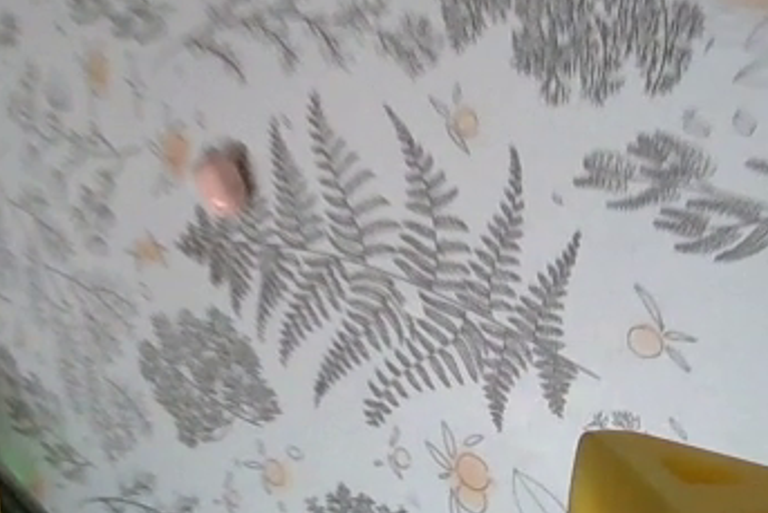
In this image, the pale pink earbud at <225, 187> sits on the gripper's left.
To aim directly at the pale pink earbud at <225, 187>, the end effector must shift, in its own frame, down.
